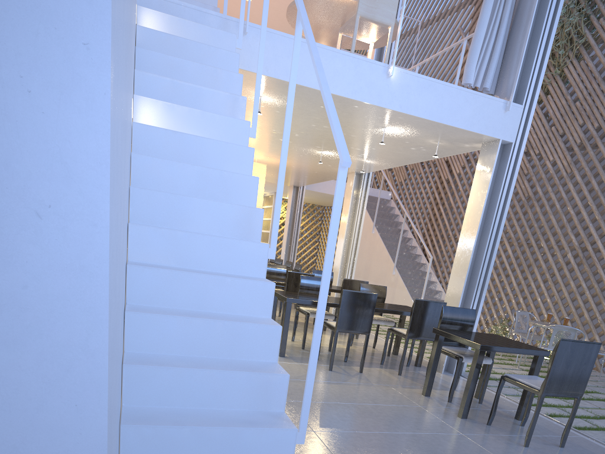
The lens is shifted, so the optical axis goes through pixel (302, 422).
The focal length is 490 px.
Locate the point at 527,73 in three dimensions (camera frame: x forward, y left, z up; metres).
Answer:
(2.39, -1.11, 1.72)

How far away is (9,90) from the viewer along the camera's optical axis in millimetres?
380

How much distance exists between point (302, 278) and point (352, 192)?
1.62 meters

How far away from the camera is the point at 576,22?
3917 mm

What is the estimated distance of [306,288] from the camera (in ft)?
9.92

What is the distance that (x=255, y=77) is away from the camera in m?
2.09

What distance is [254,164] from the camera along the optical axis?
4.00 metres

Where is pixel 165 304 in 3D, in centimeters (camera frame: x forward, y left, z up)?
(120, 34, 29)

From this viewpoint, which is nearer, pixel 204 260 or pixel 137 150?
pixel 204 260

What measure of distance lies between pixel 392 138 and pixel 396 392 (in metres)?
1.55

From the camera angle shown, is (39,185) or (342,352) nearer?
(39,185)

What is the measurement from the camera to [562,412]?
241 cm

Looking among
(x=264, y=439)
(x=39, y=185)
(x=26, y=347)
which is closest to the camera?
(x=39, y=185)

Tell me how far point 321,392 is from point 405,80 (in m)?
1.48

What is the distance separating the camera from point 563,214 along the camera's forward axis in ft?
13.5

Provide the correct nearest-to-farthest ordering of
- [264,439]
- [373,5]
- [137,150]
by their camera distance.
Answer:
[264,439]
[137,150]
[373,5]

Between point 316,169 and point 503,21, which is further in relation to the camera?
point 316,169

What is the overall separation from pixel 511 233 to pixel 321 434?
394 centimetres

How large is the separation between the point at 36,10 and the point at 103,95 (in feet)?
0.21

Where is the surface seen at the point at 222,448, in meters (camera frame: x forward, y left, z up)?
(1.03, 0.17, -0.06)

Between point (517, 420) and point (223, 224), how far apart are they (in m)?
1.52

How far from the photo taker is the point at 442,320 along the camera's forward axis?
7.69ft

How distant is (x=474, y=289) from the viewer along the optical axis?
273 centimetres
